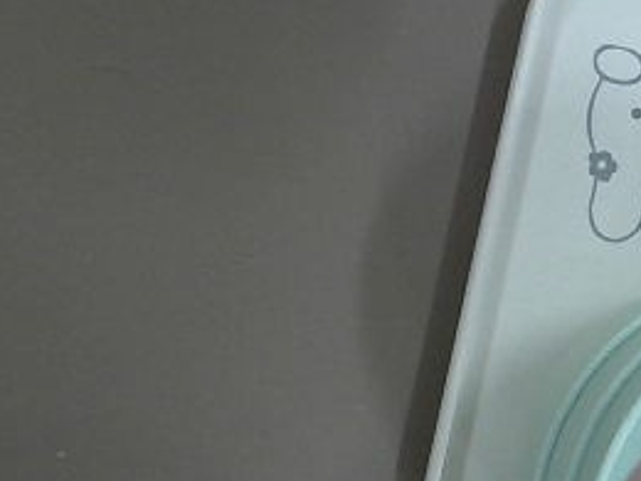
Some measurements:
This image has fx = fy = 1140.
How far does the camera sit from pixel x=597, y=70? In centimeters, please.
36.1 cm

What's the distance from my viewpoint to pixel x=104, y=252? In centimeters, please.
34.2 cm

Depth reading at pixel x=35, y=173? In centimeters, please.
33.5 cm

